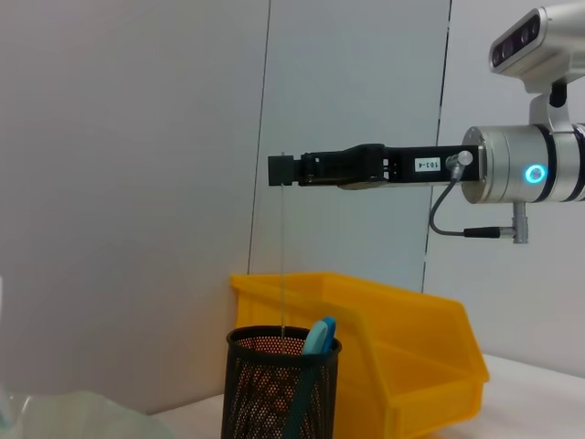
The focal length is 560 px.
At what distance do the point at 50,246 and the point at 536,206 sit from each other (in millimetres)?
652

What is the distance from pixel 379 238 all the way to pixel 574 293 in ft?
0.894

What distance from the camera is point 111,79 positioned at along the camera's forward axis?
0.452 m

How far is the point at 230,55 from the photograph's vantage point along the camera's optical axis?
0.546m

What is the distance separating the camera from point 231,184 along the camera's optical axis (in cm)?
56.3

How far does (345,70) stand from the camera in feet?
2.261

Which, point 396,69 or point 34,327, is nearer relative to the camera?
point 34,327

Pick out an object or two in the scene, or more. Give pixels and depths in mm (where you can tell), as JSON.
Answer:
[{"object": "pen holder", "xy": [282, 383], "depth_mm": 363}, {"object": "thin clear ruler", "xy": [282, 256]}]

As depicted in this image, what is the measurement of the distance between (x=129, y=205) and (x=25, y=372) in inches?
5.98

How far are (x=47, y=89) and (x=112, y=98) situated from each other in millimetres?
54

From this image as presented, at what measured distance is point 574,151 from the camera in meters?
0.365

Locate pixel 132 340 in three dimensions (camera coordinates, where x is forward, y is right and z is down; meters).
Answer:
(0.492, -0.135, 0.105)

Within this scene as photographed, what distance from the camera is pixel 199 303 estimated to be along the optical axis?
0.546m

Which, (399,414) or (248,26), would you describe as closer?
(399,414)

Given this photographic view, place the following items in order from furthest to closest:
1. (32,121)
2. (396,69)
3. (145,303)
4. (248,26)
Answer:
(396,69) > (248,26) > (145,303) > (32,121)

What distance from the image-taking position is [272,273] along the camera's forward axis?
0.624m

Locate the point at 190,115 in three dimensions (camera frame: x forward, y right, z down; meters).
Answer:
(0.517, -0.089, -0.098)

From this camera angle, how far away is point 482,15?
843 millimetres
